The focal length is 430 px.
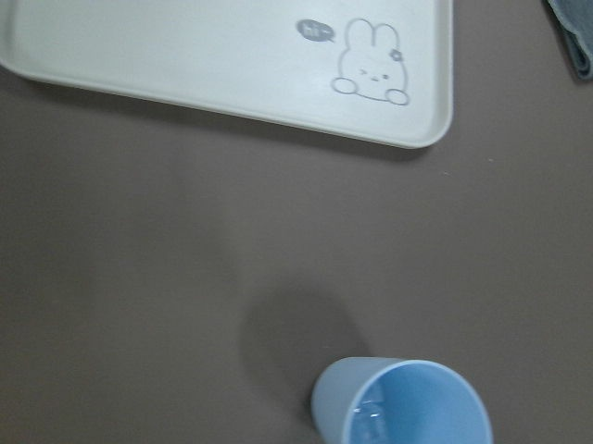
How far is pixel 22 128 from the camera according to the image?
10.10 inches

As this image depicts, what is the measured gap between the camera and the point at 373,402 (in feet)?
0.93

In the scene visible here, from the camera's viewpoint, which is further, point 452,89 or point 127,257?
point 452,89

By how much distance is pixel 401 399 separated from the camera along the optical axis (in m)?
0.28

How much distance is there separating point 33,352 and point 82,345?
25 millimetres

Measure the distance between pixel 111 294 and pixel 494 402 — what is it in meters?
0.27

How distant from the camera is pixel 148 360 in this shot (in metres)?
0.26

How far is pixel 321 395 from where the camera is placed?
25.6cm

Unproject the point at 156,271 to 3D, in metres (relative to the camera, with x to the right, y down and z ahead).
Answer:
(-0.086, 0.029, 0.263)

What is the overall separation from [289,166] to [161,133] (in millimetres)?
86

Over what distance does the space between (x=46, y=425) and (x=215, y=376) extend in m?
0.09

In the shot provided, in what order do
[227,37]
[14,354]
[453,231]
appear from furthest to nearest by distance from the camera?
[453,231] → [227,37] → [14,354]

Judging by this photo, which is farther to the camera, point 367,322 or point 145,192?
point 367,322

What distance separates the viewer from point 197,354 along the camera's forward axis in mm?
262

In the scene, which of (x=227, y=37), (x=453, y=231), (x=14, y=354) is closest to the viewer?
(x=14, y=354)

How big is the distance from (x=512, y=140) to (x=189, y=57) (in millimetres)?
256

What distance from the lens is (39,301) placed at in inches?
9.64

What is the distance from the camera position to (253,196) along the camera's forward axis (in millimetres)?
286

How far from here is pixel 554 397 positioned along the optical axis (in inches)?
12.61

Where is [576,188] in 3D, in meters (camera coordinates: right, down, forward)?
(0.232, -0.030, 0.356)

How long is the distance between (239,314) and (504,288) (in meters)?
0.20

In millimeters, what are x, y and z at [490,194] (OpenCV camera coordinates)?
(150, -23, 334)

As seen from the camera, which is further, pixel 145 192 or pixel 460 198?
pixel 460 198
